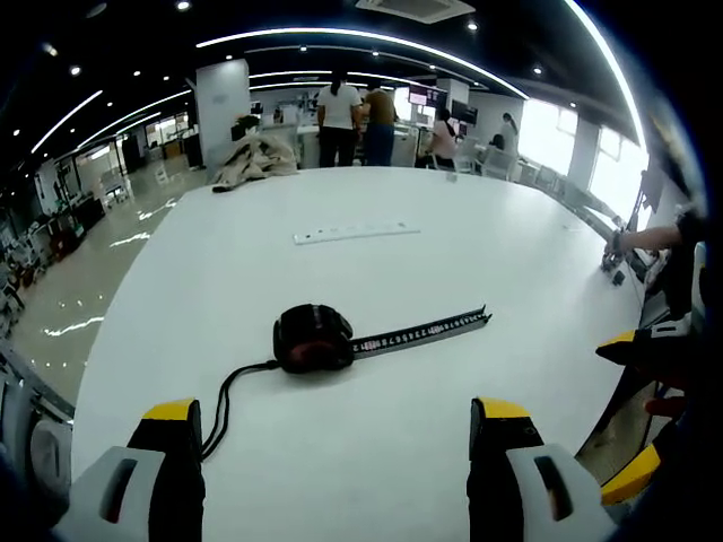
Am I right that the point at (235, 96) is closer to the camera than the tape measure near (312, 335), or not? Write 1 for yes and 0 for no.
0
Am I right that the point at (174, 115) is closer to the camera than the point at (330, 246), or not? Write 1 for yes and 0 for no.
0
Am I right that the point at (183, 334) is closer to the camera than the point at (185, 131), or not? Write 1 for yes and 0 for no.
1
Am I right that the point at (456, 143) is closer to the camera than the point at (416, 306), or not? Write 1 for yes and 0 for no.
0
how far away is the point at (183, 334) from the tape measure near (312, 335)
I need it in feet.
0.8ft
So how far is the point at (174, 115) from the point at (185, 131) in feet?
2.0ft
